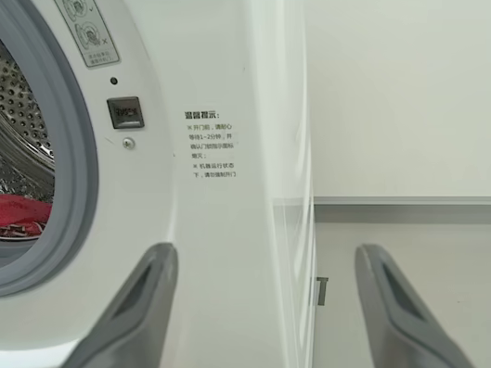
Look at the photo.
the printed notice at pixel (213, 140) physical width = 3.0cm
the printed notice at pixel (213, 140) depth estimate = 27.3cm
